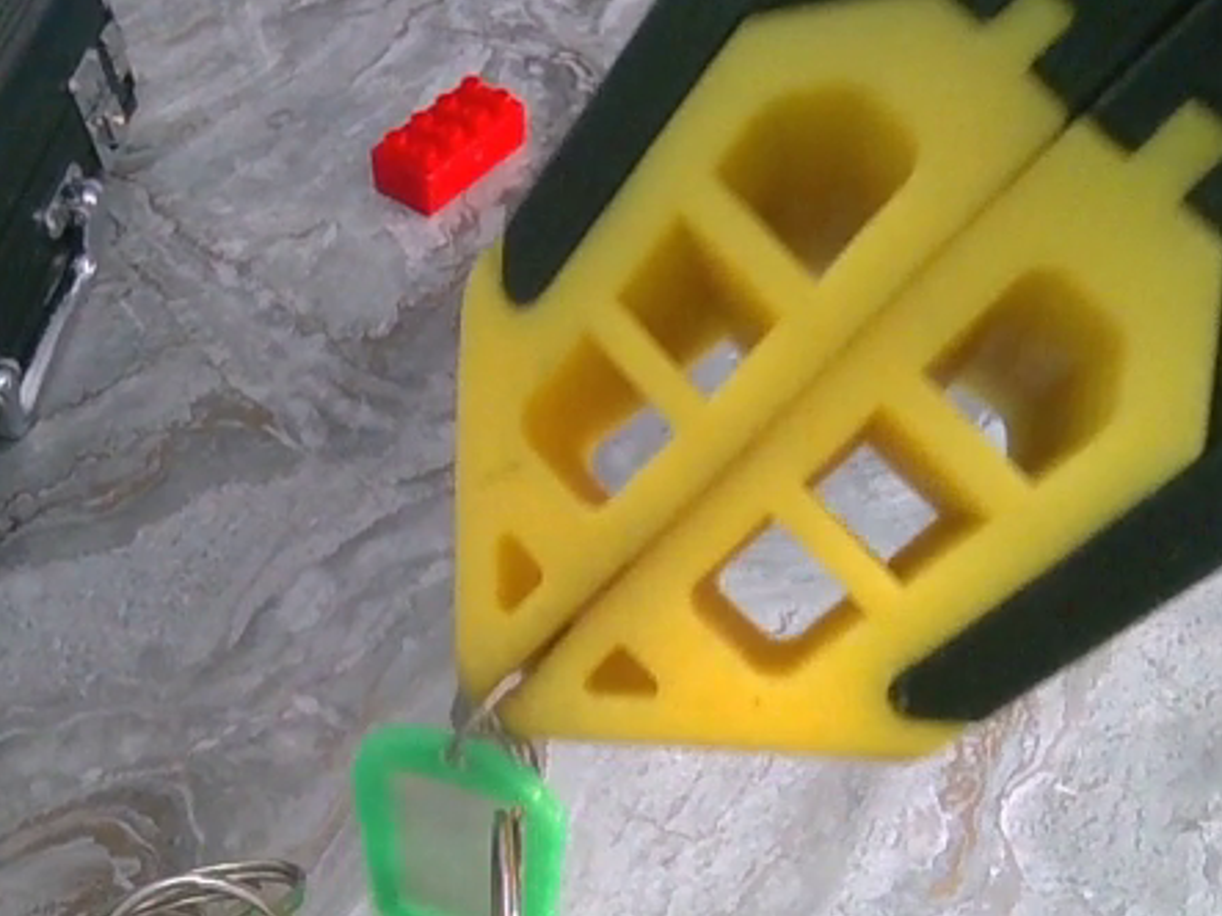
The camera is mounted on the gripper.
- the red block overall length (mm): 69
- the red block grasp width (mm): 34
